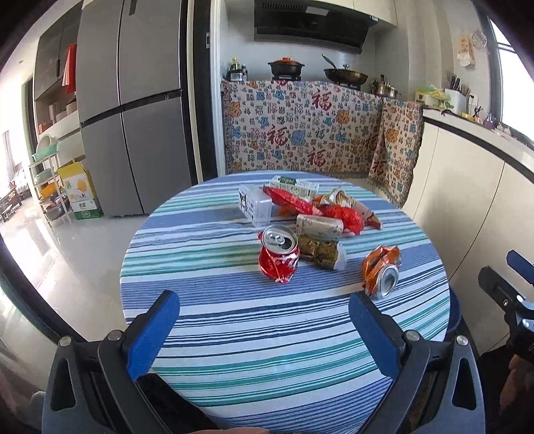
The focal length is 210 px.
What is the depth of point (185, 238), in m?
0.378
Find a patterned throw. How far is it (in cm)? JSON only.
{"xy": [329, 128], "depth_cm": 105.3}
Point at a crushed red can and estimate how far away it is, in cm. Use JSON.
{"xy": [279, 256], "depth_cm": 29.0}
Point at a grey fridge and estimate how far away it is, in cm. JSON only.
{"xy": [128, 163], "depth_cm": 106.3}
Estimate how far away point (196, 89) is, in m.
0.845
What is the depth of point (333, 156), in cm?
116.6
